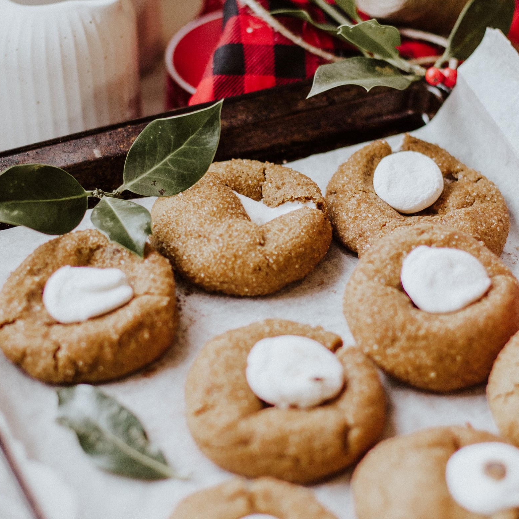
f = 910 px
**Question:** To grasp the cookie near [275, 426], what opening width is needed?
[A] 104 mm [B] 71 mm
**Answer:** [B] 71 mm

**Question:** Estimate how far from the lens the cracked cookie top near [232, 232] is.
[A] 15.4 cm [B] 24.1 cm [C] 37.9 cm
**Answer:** [C] 37.9 cm

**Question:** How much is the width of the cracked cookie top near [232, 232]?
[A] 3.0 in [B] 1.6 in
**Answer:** [A] 3.0 in

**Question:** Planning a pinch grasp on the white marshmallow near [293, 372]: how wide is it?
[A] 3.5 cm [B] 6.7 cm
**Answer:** [A] 3.5 cm

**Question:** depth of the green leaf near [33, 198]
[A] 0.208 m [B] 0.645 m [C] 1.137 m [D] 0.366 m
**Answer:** [D] 0.366 m

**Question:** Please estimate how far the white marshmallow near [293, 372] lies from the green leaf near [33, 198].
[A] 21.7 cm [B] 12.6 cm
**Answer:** [B] 12.6 cm

